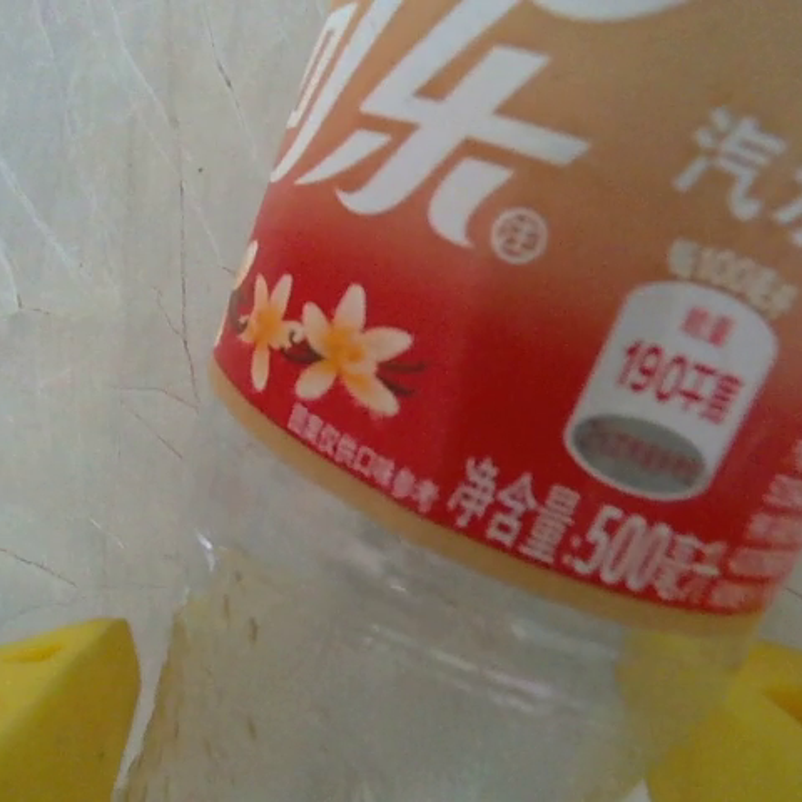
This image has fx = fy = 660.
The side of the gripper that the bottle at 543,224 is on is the right.
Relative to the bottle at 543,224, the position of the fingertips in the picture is lower.
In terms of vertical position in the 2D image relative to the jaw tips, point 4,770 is further down.
